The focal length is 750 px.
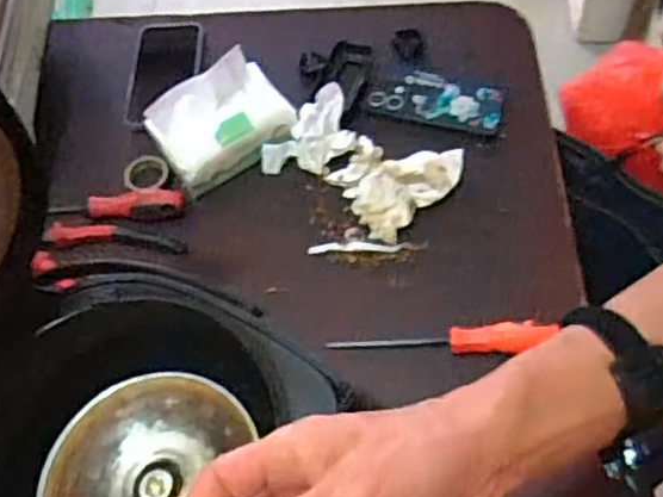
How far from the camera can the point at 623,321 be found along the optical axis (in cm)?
39.3

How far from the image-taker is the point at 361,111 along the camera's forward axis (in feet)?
2.830

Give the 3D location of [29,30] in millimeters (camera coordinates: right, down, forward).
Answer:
(-378, -277, 962)

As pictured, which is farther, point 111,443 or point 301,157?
point 301,157

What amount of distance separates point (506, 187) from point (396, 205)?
13.5cm

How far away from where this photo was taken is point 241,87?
2.688 ft

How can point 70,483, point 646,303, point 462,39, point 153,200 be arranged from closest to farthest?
point 646,303 → point 70,483 → point 153,200 → point 462,39

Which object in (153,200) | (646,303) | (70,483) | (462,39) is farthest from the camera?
(462,39)

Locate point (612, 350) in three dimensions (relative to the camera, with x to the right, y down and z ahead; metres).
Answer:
(0.143, 0.052, 0.378)

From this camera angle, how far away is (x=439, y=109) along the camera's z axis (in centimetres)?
86.0

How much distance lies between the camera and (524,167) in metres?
0.825

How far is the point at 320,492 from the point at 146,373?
0.388 m

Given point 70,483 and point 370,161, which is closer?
point 70,483

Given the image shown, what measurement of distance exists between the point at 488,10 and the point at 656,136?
26.7cm

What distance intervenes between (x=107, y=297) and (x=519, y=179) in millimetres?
451

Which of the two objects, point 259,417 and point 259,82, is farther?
point 259,82

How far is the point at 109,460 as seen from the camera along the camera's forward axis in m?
0.664

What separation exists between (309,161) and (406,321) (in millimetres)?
209

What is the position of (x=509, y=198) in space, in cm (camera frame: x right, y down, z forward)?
(19.8, -5.6, 81.6)

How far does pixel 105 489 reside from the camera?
0.654 m

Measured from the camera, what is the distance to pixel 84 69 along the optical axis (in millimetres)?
1013

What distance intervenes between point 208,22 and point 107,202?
289 millimetres

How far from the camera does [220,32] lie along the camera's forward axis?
958 mm
